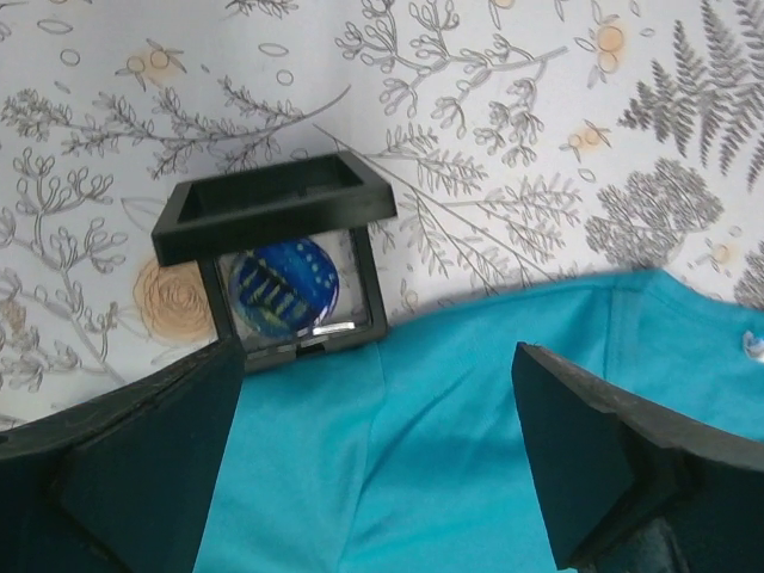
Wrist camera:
gap between jaw tips and the cloth located at <375, 484>?
A. 2.6 cm
B. 6.6 cm
C. 10.7 cm
D. 4.1 cm
C. 10.7 cm
